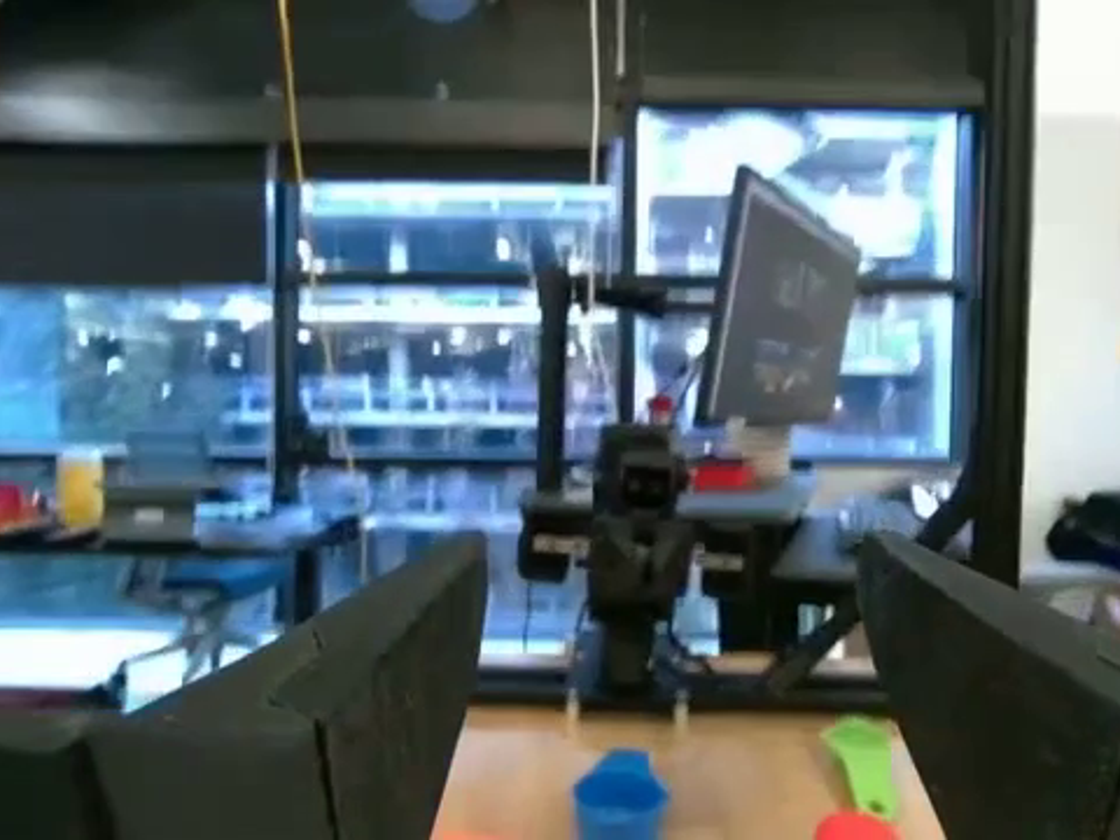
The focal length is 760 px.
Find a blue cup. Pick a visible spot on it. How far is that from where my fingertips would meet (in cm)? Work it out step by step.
Where the fingertips would meet: at (668, 560), depth ≈ 11.0 cm
Blue cup: at (621, 796), depth ≈ 55.6 cm
Ahead = object depth - fingertip depth = 55.6 - 11.0 = 44.6 cm
Right of the fingertips ≈ 0.7 cm
Down from the fingertips ≈ 25.4 cm
Total distance = √(ahead² + right² + down²) = √(44.6² + 0.7² + 25.4²) = 51.3 cm
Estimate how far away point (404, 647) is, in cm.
7.4
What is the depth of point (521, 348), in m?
2.92
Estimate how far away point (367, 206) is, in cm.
285.0
